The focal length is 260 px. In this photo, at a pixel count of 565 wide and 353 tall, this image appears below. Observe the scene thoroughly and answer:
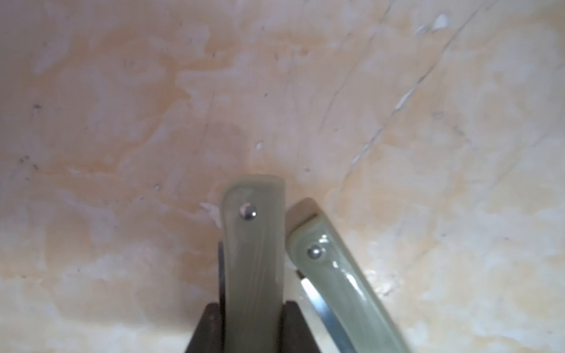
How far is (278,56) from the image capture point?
0.351 feet

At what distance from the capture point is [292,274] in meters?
0.119

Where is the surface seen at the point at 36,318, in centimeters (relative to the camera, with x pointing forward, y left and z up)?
(10.4, 10.7, -5.8)

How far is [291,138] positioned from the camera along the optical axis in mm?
112

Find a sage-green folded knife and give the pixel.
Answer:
[253, 260]

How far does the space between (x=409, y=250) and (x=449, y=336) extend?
1.77 inches

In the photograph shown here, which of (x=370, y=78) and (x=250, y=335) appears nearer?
(x=250, y=335)

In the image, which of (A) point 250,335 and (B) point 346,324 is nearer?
(A) point 250,335

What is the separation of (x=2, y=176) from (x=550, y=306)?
0.250m

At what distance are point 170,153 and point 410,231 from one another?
109 millimetres

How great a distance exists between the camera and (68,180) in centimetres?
9.9

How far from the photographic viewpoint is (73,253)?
4.07 inches

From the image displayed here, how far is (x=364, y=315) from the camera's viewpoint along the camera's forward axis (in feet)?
0.385

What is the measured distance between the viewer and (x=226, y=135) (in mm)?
108

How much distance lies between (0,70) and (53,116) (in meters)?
0.026

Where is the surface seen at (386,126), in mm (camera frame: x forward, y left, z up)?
(118, -43, 20)

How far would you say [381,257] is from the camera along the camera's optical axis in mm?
126

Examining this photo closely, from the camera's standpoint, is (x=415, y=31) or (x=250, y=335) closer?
(x=250, y=335)
